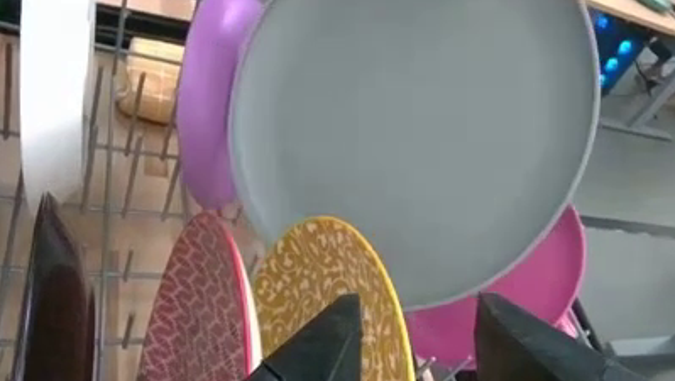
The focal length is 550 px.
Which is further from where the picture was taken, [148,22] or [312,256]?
[148,22]

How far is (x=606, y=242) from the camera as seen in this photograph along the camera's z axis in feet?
7.436

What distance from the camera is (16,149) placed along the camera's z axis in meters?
0.536

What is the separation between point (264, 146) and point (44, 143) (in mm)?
153

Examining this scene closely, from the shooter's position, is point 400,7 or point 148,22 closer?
point 400,7

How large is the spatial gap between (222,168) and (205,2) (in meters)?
0.120

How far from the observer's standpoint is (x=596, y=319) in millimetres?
1893

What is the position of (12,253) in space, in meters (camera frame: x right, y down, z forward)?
(-0.251, 0.049, 0.445)

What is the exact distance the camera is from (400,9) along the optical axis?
0.392 metres

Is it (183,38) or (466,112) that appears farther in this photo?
(183,38)

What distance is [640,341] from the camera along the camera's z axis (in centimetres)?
181.6

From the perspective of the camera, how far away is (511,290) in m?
0.470

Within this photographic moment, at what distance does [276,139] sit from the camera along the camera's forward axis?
43.7 cm

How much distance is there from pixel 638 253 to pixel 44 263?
2549 millimetres

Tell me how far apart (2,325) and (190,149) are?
7.44 inches

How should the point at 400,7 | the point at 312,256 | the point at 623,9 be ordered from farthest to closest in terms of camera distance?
the point at 623,9
the point at 400,7
the point at 312,256

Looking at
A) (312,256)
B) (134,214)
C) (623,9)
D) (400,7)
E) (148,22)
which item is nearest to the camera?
(312,256)

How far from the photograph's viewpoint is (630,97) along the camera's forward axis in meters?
3.435

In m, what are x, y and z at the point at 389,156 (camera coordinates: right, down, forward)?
(0.039, -0.025, 0.407)

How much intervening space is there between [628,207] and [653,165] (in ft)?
2.000

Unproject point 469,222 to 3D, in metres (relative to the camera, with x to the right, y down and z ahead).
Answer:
(0.089, 0.022, 0.365)

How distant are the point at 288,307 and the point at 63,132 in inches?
6.67

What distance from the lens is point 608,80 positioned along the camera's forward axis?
124.76 inches
